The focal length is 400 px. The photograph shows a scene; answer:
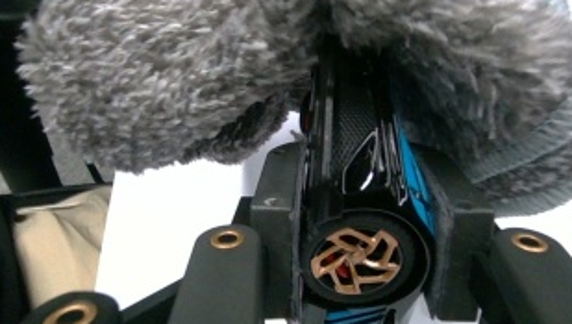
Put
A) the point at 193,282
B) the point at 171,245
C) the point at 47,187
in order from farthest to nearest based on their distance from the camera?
the point at 47,187 > the point at 171,245 > the point at 193,282

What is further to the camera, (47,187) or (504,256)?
(47,187)

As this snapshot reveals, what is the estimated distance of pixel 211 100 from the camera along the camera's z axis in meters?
0.092

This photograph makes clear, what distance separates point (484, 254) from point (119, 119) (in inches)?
3.22

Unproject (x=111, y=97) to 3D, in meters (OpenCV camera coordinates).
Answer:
(-0.039, -0.015, 0.093)

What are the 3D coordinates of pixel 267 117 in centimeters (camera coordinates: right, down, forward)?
(-0.5, -1.3, 11.6)

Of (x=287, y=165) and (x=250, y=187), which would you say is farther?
(x=250, y=187)

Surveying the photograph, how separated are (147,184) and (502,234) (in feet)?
0.673

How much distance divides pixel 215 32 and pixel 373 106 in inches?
1.48

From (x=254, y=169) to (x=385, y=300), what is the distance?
0.549ft

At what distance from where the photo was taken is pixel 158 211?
0.743ft

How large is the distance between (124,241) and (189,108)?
5.87 inches

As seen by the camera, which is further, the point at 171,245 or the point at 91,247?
the point at 91,247

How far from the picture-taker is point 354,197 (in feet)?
0.253

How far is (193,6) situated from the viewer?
90 millimetres

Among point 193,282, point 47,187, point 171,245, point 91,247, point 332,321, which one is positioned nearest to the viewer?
point 193,282

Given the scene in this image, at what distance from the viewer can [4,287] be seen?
28.3cm

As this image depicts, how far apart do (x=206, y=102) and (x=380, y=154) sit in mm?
41

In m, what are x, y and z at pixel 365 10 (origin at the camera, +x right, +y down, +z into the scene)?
(0.015, -0.029, 0.074)

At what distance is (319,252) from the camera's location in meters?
0.078

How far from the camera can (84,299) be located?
0.061 metres

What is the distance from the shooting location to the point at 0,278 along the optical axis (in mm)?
285

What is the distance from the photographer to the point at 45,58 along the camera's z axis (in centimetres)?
9.2
